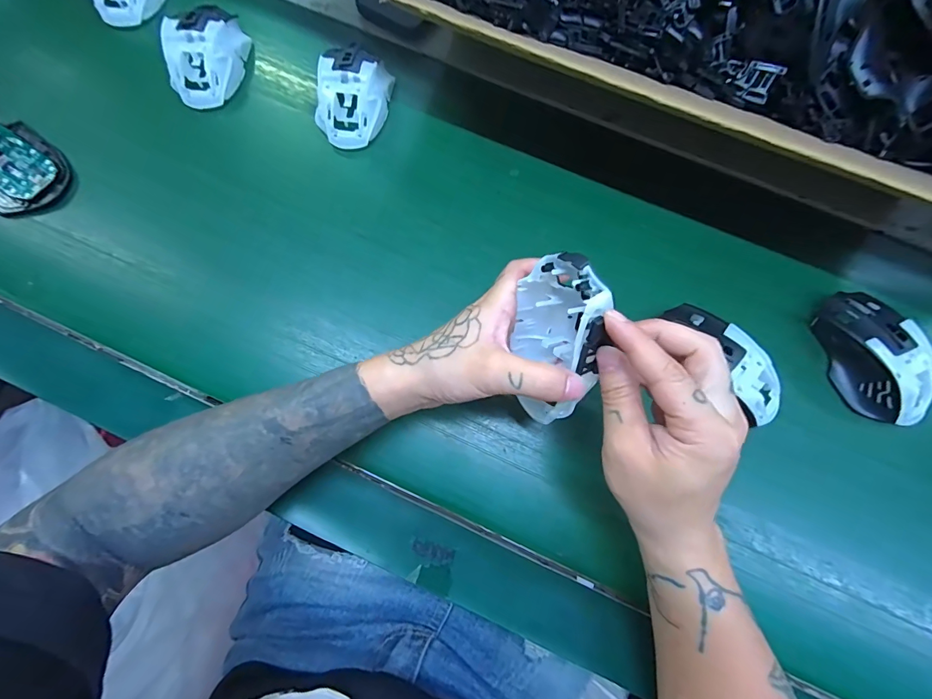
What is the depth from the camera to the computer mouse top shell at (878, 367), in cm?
32.5
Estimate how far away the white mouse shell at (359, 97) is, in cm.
37.8
